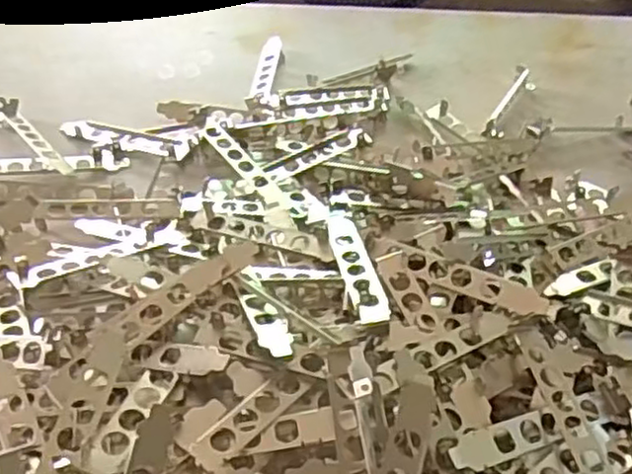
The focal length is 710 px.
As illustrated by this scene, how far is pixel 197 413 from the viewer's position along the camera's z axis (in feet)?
1.200

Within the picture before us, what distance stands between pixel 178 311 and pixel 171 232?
0.116 meters

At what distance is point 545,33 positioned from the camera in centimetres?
77.3

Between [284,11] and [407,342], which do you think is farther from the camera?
[284,11]

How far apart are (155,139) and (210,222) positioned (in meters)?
0.121

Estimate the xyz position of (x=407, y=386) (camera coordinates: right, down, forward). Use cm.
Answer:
(4.6, 7.5, 36.1)

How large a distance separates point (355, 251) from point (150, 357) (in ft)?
0.471

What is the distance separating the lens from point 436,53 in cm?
72.5

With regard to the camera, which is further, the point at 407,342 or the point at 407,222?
the point at 407,222

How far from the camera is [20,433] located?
0.356 m

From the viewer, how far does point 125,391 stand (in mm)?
376

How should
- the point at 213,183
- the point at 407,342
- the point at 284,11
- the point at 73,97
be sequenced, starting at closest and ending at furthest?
the point at 407,342, the point at 213,183, the point at 73,97, the point at 284,11

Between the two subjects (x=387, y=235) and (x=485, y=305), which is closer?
(x=485, y=305)

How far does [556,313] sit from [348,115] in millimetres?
265

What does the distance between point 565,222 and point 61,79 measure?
44.9 centimetres

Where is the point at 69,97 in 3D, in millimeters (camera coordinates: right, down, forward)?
(-217, -123, 629)

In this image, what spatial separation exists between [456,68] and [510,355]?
375mm

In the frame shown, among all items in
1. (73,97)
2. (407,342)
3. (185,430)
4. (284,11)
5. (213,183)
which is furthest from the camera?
(284,11)

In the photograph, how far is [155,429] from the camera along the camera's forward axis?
34.4 centimetres

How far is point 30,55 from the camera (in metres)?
0.660

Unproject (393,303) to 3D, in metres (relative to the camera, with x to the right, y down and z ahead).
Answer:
(0.045, 0.039, 0.416)

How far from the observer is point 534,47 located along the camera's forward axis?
745mm

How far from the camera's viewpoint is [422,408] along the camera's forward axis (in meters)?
0.354
